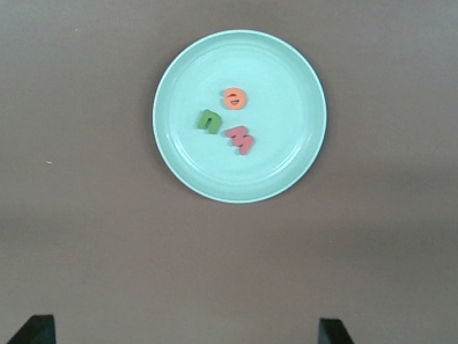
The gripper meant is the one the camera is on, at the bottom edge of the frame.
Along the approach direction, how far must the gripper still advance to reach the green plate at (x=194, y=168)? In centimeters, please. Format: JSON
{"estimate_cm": 38.3}
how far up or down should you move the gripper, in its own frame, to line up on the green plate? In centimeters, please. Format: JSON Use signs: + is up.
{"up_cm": 1.1}
